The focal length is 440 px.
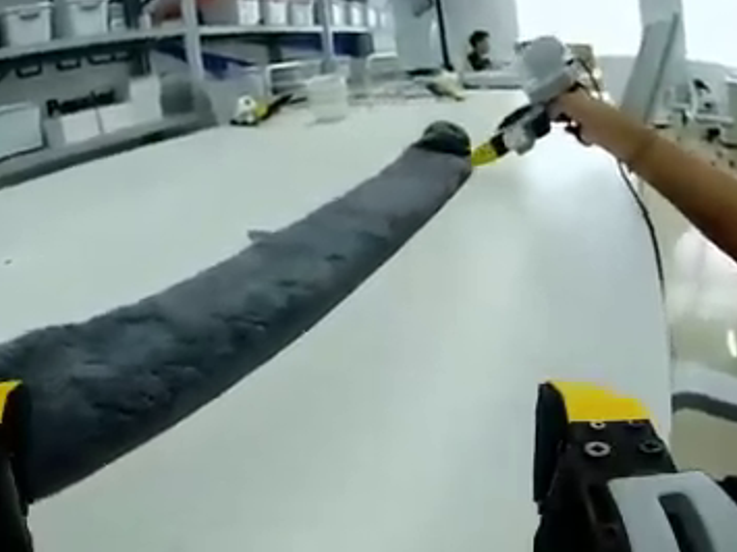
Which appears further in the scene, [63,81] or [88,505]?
[63,81]

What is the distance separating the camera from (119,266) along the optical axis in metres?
0.37

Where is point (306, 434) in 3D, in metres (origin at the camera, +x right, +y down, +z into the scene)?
(-0.027, 0.077, 0.200)

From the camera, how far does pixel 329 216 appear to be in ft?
1.31

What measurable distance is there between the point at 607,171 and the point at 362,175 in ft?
1.19

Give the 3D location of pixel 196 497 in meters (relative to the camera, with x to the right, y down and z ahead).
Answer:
(-0.067, 0.098, 0.162)

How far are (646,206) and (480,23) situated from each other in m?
5.90

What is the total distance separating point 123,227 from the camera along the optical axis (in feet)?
1.57

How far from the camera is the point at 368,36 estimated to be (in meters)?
4.53

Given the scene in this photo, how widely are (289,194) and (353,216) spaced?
197 mm

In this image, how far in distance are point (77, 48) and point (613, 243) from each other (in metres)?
3.04

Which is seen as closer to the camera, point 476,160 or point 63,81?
point 476,160

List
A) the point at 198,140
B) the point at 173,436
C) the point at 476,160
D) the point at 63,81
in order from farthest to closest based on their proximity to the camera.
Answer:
the point at 63,81 > the point at 198,140 > the point at 476,160 > the point at 173,436

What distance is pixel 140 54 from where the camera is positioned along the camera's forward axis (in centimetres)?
250.2

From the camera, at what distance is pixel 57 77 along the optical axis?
2026mm

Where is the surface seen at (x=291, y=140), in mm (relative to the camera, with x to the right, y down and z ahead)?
(-173, -310, 963)

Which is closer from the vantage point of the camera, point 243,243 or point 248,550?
point 248,550

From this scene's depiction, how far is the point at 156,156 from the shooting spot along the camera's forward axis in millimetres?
927

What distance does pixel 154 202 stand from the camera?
1.867 feet

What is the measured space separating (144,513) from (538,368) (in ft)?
0.68

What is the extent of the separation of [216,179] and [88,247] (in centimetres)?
29.2

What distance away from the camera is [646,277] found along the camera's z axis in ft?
0.97

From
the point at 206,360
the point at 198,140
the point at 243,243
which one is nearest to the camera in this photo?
the point at 206,360
